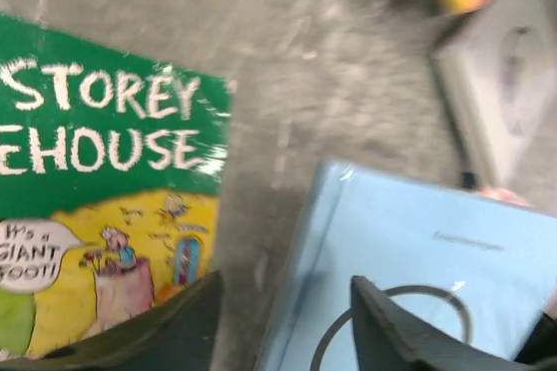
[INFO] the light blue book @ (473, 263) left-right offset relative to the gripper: Right 8.8 cm.
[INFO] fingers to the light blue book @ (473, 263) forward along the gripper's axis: 2.7 cm.
